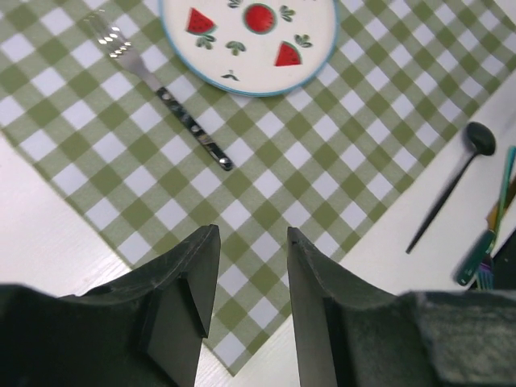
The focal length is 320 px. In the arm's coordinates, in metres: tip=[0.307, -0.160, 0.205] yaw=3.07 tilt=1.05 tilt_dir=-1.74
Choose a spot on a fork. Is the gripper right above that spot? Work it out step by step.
Fork: pixel (111, 39)
Where the gripper would land: (228, 237)
Offset right in the picture ≈ -0.136 m
Offset up in the picture ≈ 0.214 m
Picture right, in the arm's axes = (cos(yaw), sin(yaw)) = (cos(3.07), sin(3.07)) = (-0.997, 0.072)
Picture up, in the arm's axes = (-sin(yaw), cos(yaw)) = (-0.072, -0.997)
Move = offset right × picture right + offset up × picture up = -0.136 × (-0.997, 0.072) + 0.214 × (-0.072, -0.997) = (0.120, -0.223) m
Target = tip + move = (0.307, -0.160) + (0.120, -0.223) = (0.427, -0.383) m
Length of the move = √(0.120² + (-0.223)²) = 0.253 m
Lined up (within 0.02 m)? 0.253 ≥ 0.02, so no
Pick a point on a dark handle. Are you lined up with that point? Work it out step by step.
Dark handle: pixel (174, 106)
Where the gripper would land: (228, 237)
Offset right in the picture ≈ -0.063 m
Offset up in the picture ≈ 0.139 m
Picture right, in the arm's axes = (cos(yaw), sin(yaw)) = (cos(3.07), sin(3.07)) = (-0.997, 0.072)
Picture up, in the arm's axes = (-sin(yaw), cos(yaw)) = (-0.072, -0.997)
Move = offset right × picture right + offset up × picture up = -0.063 × (-0.997, 0.072) + 0.139 × (-0.072, -0.997) = (0.053, -0.143) m
Target = tip + move = (0.307, -0.160) + (0.053, -0.143) = (0.360, -0.303) m
Length of the move = √(0.053² + (-0.143)²) = 0.153 m
Lined up (within 0.02 m)? 0.153 ≥ 0.02, so no
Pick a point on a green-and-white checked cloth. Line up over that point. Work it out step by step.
Green-and-white checked cloth: pixel (325, 153)
Where the gripper would land: (228, 237)
Offset right in the picture ≈ 0.111 m
Offset up in the picture ≈ 0.100 m
Picture right, in the arm's axes = (cos(yaw), sin(yaw)) = (cos(3.07), sin(3.07)) = (-0.997, 0.072)
Picture up, in the arm's axes = (-sin(yaw), cos(yaw)) = (-0.072, -0.997)
Move = offset right × picture right + offset up × picture up = 0.111 × (-0.997, 0.072) + 0.100 × (-0.072, -0.997) = (-0.118, -0.092) m
Target = tip + move = (0.307, -0.160) + (-0.118, -0.092) = (0.189, -0.252) m
Length of the move = √((-0.118)² + (-0.092)²) = 0.150 m
Already lined up (within 0.02 m)? 0.150 ≥ 0.02, so no
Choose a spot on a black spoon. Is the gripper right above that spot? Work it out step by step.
Black spoon: pixel (480, 137)
Where the gripper would land: (228, 237)
Offset right in the picture ≈ 0.315 m
Offset up in the picture ≈ 0.130 m
Picture right, in the arm's axes = (cos(yaw), sin(yaw)) = (cos(3.07), sin(3.07)) = (-0.997, 0.072)
Picture up, in the arm's axes = (-sin(yaw), cos(yaw)) = (-0.072, -0.997)
Move = offset right × picture right + offset up × picture up = 0.315 × (-0.997, 0.072) + 0.130 × (-0.072, -0.997) = (-0.323, -0.107) m
Target = tip + move = (0.307, -0.160) + (-0.323, -0.107) = (-0.016, -0.267) m
Length of the move = √((-0.323)² + (-0.107)²) = 0.340 m
Lined up (within 0.02 m)? 0.340 ≥ 0.02, so no
